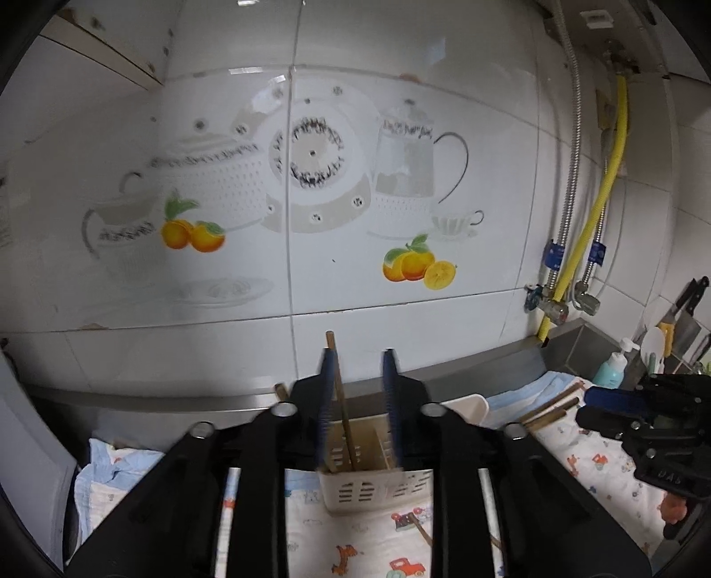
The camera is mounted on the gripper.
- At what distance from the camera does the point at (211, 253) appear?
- about 233 mm
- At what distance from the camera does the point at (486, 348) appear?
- about 416 mm
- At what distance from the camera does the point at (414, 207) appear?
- about 277 mm
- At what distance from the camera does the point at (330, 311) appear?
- about 299 mm
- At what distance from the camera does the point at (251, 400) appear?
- about 302 mm
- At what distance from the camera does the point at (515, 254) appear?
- about 351 mm
